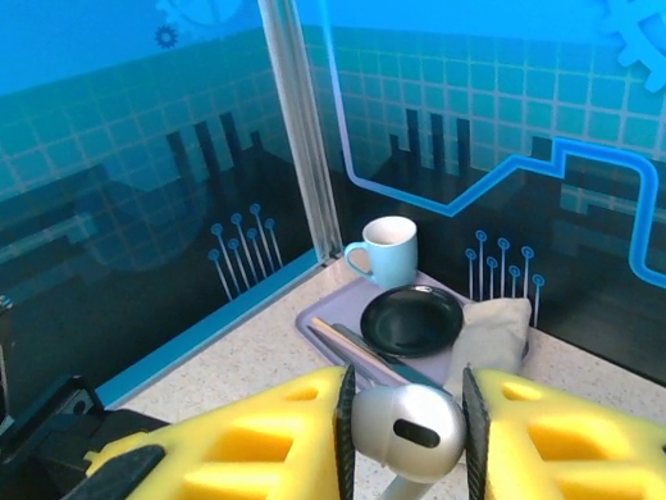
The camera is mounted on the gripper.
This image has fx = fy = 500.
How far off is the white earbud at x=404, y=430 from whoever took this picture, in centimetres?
8.4 cm
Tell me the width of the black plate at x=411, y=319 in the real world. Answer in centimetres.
14.8 cm
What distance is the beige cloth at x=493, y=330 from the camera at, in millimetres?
677 mm
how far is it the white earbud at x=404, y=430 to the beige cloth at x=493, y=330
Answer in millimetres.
619 mm
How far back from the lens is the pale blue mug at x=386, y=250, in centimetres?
75.9 cm
